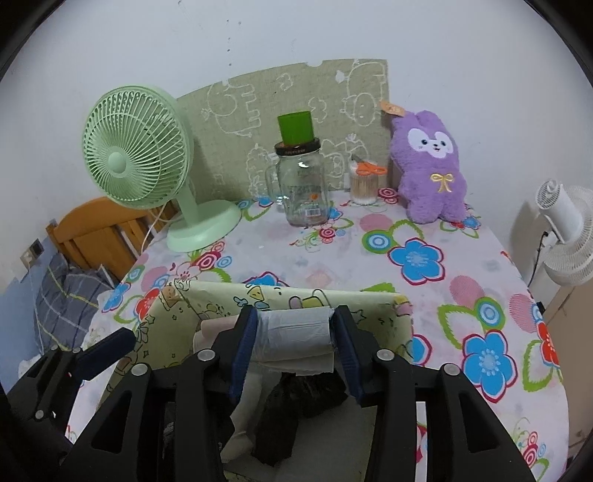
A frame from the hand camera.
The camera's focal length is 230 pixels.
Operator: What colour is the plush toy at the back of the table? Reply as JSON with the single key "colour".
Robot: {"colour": "purple"}
Operator: Of the spot at x=111, y=346 and the flowered worktop at x=426, y=260, which is a longer way from the camera?
Robot: The flowered worktop at x=426, y=260
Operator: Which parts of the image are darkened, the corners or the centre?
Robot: The corners
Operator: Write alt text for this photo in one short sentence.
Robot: A robot gripper holds a white roll over an open fabric-lined box on a floral-covered table with a fan, a glass jar and a plush toy.
